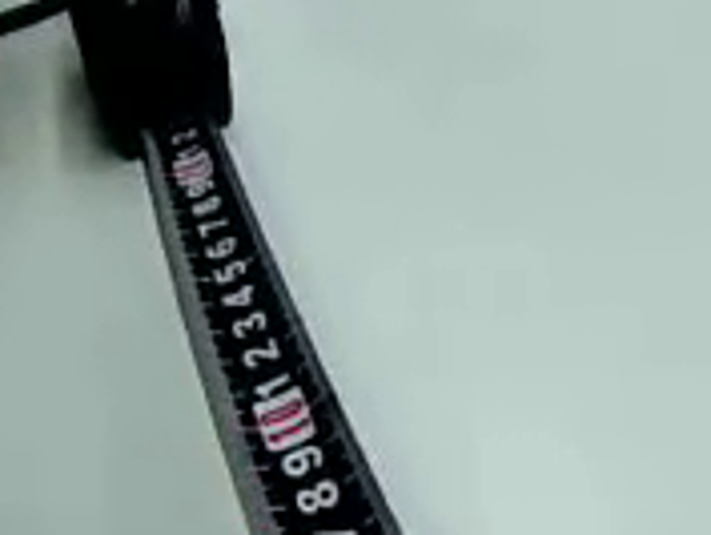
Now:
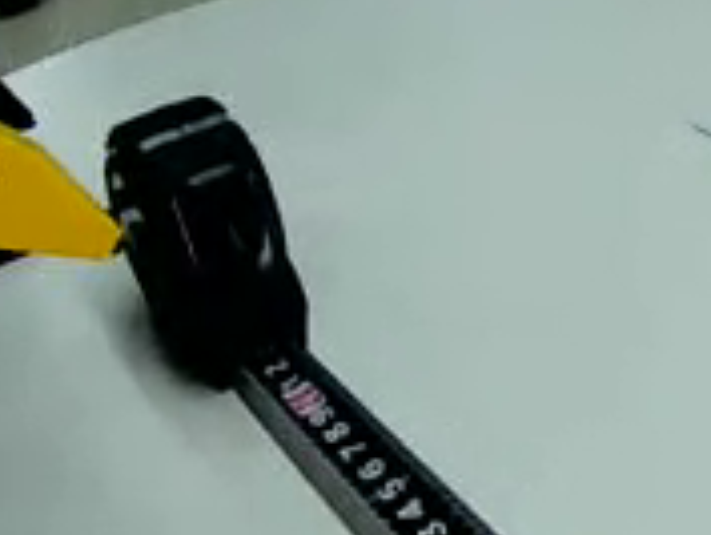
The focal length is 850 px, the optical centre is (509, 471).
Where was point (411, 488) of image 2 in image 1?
[250, 272]
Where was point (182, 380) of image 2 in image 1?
[101, 148]
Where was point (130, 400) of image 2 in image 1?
[51, 165]
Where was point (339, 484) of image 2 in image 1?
[181, 261]
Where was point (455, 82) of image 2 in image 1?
out of view
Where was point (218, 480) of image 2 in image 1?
[89, 248]
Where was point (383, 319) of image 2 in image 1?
[330, 98]
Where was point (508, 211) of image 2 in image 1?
[524, 4]
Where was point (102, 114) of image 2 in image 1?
out of view
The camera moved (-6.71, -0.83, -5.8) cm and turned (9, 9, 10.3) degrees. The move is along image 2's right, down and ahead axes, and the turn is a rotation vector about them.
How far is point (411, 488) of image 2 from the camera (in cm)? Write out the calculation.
Match in image 1: (250, 272)
Lens distortion: too large to triangulate
Estimated depth ≈ 24.1 cm
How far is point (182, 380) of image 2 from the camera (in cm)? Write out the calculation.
Match in image 1: (101, 148)
Lens distortion: too large to triangulate
Estimated depth ≈ 28.7 cm
